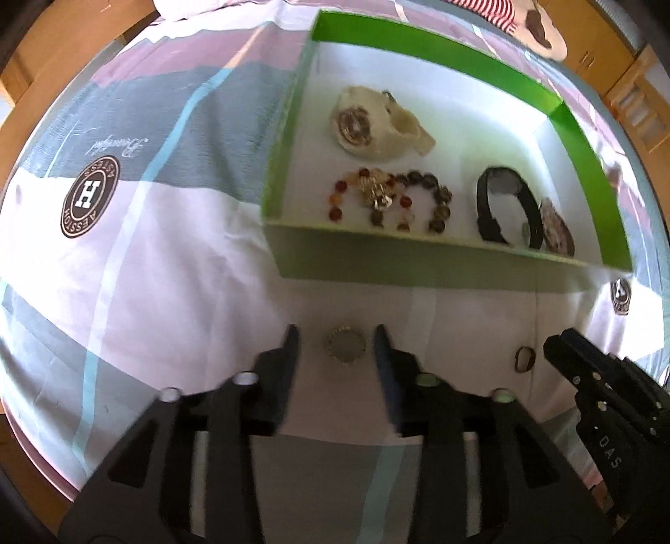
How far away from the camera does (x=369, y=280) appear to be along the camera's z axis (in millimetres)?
137

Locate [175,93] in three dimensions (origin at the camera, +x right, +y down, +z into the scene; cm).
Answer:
(-16.1, -17.5, 17.8)

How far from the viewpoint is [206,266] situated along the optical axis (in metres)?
0.139

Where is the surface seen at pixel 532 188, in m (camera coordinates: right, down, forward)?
(0.196, -0.077, 0.191)

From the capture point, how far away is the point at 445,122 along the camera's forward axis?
0.196 m

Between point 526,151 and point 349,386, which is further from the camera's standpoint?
point 526,151

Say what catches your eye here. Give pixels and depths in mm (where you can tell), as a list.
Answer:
- green box (418, 268): 111 mm
- beaded ring (345, 344)

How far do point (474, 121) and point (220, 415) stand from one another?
0.297 metres

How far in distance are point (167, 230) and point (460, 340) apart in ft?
0.660

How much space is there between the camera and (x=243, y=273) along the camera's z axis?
141mm

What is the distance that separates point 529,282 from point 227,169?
21.4 centimetres

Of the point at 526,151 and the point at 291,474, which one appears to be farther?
the point at 526,151

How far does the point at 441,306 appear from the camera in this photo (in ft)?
0.488

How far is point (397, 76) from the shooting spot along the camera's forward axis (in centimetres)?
19.2

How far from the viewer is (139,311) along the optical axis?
0.414 ft

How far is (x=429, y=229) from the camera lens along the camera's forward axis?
0.160 metres

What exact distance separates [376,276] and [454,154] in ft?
0.457

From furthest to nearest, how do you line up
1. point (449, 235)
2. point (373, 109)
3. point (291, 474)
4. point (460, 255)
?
1. point (449, 235)
2. point (373, 109)
3. point (291, 474)
4. point (460, 255)
